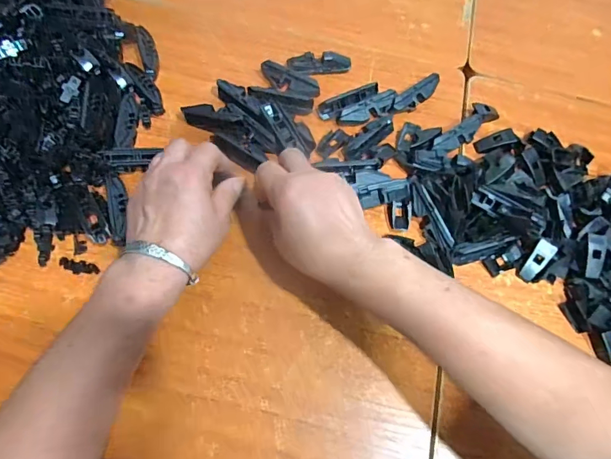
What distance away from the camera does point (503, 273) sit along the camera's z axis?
16.08 inches

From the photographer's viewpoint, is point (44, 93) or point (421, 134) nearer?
point (44, 93)

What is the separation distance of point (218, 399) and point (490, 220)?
0.298m

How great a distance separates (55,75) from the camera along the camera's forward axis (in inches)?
15.71

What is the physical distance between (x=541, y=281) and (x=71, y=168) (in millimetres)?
455

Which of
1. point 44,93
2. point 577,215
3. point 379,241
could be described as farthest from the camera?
point 577,215

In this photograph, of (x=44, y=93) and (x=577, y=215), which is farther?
(x=577, y=215)

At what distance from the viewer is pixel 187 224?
0.331 meters

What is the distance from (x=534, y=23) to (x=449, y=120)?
0.726ft

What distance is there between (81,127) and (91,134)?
1.0 cm

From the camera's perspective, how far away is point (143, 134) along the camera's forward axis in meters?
0.458

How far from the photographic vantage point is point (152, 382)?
34.8 centimetres

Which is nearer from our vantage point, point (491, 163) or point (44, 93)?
point (44, 93)

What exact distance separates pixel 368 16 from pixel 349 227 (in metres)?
0.354

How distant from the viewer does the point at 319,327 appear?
1.241 ft

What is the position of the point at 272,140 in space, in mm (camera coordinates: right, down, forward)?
(-35, -92, 443)

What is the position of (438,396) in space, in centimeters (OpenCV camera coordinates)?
(11.0, 13.9, 35.7)

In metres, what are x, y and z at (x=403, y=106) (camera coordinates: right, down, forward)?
(0.110, -0.138, 0.482)

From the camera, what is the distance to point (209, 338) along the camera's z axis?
368 millimetres

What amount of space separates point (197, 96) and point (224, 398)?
326 millimetres

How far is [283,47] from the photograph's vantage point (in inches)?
20.70

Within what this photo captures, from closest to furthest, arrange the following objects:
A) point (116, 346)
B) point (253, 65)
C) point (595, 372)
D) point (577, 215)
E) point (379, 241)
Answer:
1. point (595, 372)
2. point (116, 346)
3. point (379, 241)
4. point (577, 215)
5. point (253, 65)

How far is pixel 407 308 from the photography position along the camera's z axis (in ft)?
0.957
